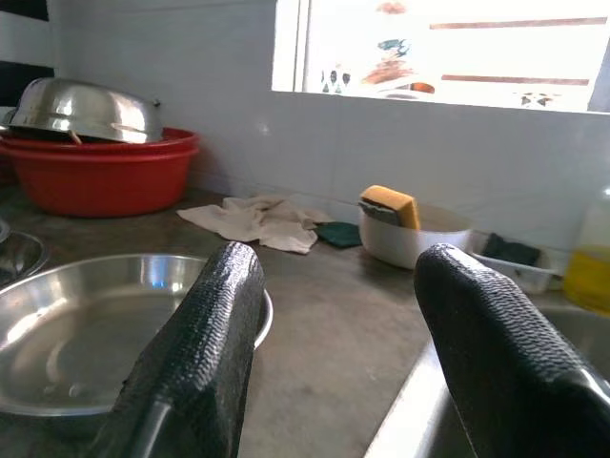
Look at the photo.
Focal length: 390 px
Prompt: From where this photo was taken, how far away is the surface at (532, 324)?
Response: Maybe 6.4 cm.

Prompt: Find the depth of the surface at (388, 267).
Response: I'd say 45.2 cm.

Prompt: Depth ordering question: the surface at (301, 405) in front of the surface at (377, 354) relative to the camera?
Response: Yep.

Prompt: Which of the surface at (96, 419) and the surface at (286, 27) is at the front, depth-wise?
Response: The surface at (96, 419) is nearer.

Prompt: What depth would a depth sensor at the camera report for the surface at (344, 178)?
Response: 58.6 cm or so.

